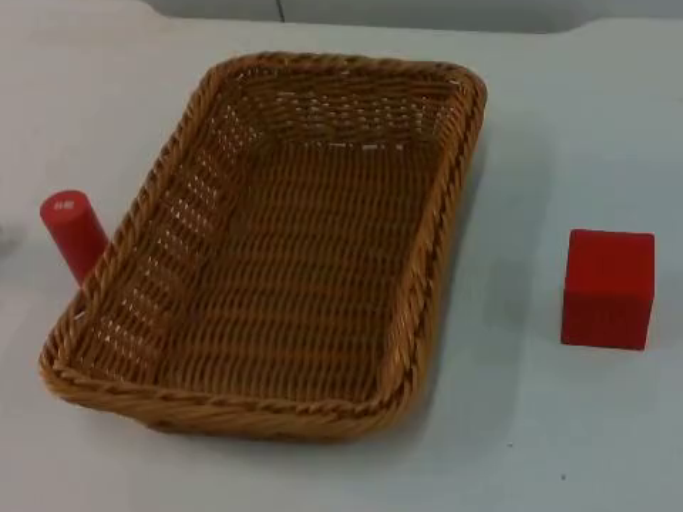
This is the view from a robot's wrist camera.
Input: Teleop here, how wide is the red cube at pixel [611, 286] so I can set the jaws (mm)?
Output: It measures about 49 mm.
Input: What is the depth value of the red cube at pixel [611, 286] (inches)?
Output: Around 18.7 in.
